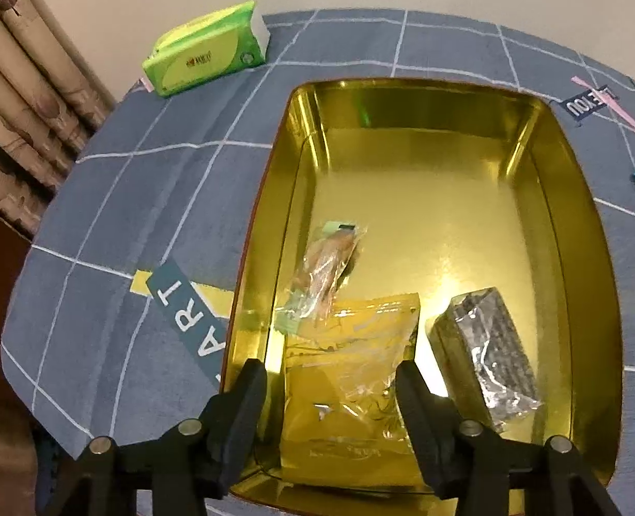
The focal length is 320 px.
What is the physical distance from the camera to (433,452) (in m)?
0.066

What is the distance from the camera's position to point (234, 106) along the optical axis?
0.273 meters

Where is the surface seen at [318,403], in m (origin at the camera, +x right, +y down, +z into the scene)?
(0.000, 0.066, 0.134)

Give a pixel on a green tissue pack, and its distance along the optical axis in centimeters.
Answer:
(206, 49), 27.3 centimeters

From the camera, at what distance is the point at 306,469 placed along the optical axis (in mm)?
125

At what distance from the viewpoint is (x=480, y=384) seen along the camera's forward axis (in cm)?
10.9

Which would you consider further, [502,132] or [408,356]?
[502,132]

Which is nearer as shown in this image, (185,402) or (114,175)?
(185,402)

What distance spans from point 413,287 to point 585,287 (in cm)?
10.2

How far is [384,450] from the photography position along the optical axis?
0.120 m

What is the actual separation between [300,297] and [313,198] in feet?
0.235

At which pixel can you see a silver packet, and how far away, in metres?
(485, 359), 0.113 metres

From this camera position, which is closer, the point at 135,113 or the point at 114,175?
the point at 114,175

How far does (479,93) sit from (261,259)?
17.5 centimetres

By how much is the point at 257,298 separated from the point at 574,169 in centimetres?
19.0

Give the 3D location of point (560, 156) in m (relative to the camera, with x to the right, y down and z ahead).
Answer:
(0.149, -0.067, 0.148)

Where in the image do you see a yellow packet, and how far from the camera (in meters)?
[351,390], 0.133 meters

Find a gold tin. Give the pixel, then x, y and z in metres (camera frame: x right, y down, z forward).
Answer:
[589,255], at (0.144, -0.004, 0.123)

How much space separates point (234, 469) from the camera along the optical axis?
68 mm

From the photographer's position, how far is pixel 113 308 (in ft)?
0.659

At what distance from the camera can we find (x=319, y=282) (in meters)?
0.164
